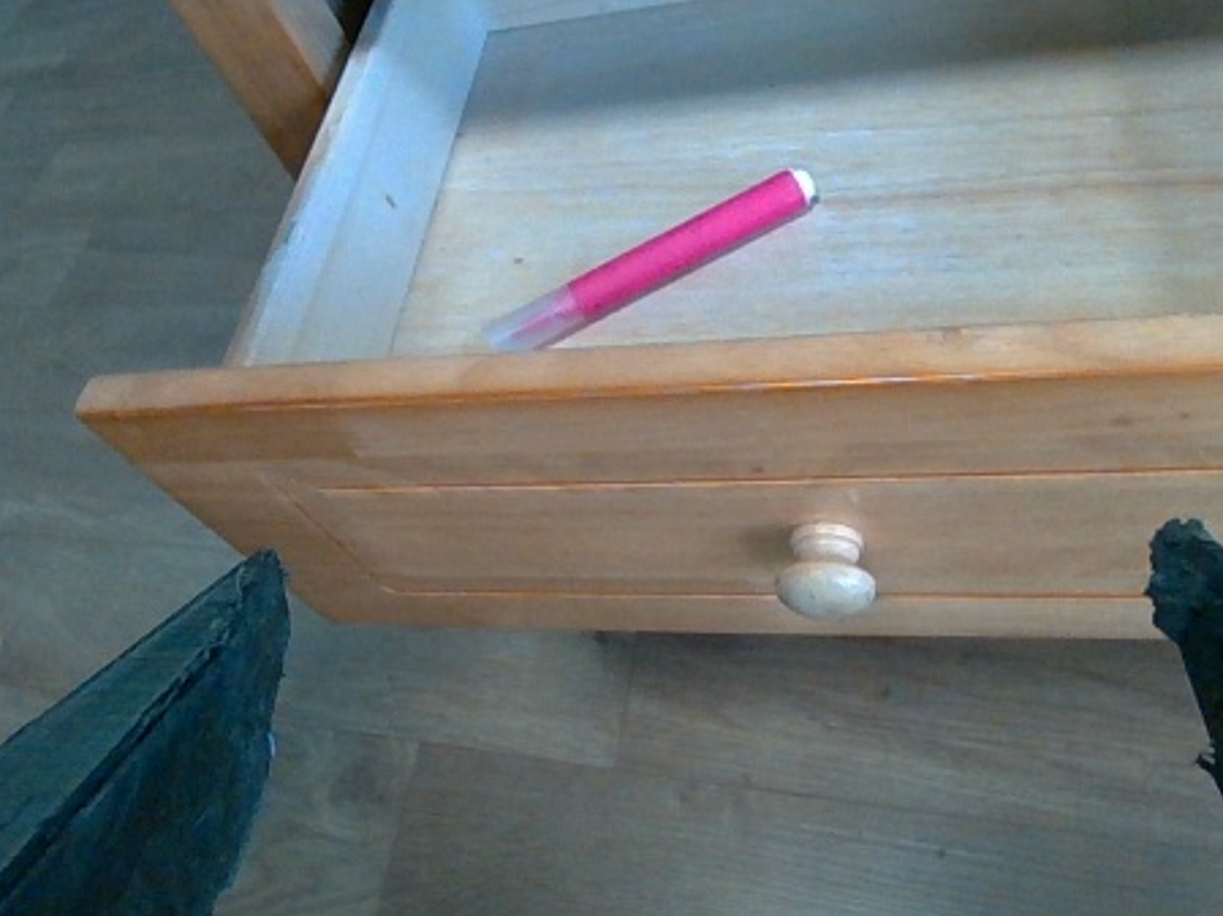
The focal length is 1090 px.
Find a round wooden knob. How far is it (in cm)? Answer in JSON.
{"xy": [827, 583], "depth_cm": 26.8}
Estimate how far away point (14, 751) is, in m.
0.072
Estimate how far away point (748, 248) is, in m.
0.396
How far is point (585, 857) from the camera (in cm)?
57.5
